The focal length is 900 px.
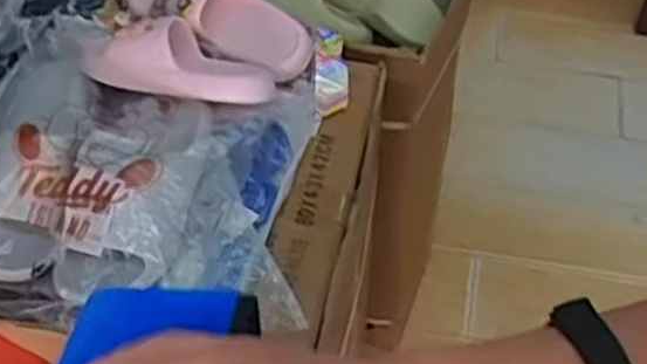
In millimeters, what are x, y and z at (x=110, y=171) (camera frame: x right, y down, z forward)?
(-202, -10, 860)

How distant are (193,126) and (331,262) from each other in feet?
0.671

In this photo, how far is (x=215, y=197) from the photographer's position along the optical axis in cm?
95.6

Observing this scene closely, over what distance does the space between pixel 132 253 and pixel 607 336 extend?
52.0 centimetres

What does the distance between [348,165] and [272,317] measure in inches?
9.79

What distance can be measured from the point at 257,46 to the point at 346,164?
179mm

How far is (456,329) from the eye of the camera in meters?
1.802

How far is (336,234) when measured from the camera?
0.981 m

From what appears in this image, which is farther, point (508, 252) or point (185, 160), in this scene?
point (508, 252)

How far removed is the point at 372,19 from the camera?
1.232 metres

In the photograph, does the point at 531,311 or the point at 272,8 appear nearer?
the point at 272,8

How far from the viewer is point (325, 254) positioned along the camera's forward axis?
963 mm

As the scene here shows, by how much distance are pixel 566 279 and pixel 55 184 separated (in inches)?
49.57

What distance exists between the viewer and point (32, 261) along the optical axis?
0.876 m

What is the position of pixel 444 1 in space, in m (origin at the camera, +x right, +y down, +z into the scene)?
(0.173, -0.258, 1.281)

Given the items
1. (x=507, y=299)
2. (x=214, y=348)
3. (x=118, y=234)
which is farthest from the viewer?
(x=507, y=299)

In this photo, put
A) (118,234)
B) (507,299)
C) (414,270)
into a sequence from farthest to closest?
1. (507,299)
2. (414,270)
3. (118,234)

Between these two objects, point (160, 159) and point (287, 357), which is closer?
point (287, 357)

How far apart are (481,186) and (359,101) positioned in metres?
0.940

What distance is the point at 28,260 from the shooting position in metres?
0.877

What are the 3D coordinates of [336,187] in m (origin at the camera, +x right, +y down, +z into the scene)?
(0.015, 0.007, 1.047)

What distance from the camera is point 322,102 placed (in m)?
1.091

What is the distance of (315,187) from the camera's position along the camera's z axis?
3.409 ft
